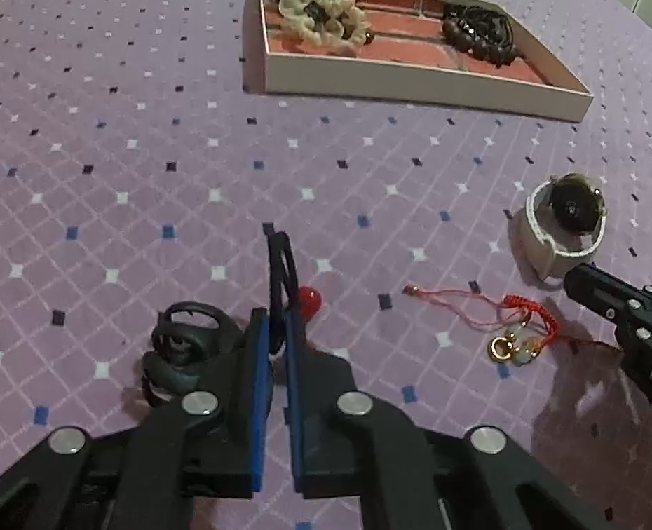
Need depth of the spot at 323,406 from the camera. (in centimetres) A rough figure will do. Close to 8 cm.
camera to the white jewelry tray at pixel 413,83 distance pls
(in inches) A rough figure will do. About 13 in.
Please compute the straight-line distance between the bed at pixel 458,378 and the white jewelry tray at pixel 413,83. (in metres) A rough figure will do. About 0.23 m apart.
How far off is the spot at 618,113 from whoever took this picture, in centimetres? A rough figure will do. That's 42 cm.
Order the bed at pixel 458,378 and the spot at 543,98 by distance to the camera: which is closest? The closer one is the bed at pixel 458,378.
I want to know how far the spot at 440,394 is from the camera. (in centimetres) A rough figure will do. It's roughly 19 cm from the lens.
